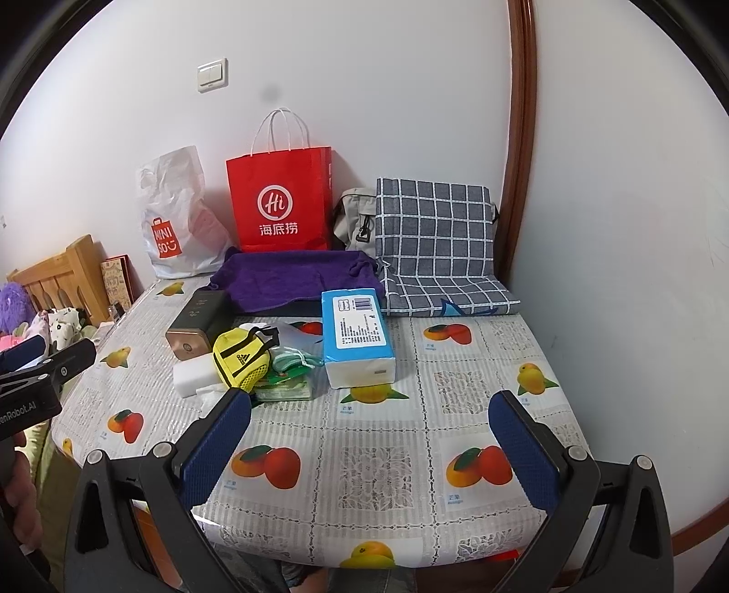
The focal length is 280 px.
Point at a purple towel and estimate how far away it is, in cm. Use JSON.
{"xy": [274, 278], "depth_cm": 59.2}
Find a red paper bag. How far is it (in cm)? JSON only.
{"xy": [279, 190], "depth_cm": 55.5}
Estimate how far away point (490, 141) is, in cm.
58.7
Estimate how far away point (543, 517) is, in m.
0.20
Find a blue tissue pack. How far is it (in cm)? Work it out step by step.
Pixel: (358, 349)
Endpoints: (323, 340), (387, 335)
Size in pixels = √((387 − 323)² + (340 − 335)²) = 64 px
Real size ≈ 8.5 cm
Depth = focal length × real size / size in pixels = 280 × 8.5 / 64 = 37.2 cm
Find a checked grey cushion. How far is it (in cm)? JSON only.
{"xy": [433, 231], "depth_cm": 56.5}
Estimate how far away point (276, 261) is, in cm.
63.3
